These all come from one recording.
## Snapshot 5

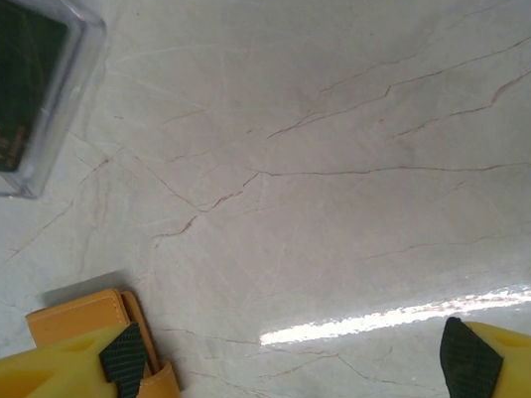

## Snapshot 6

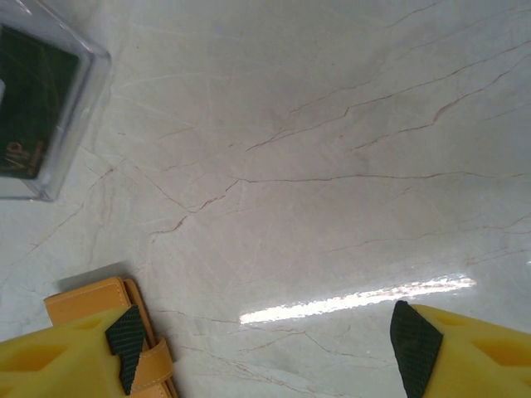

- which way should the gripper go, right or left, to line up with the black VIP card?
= left
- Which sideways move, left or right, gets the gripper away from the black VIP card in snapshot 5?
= right
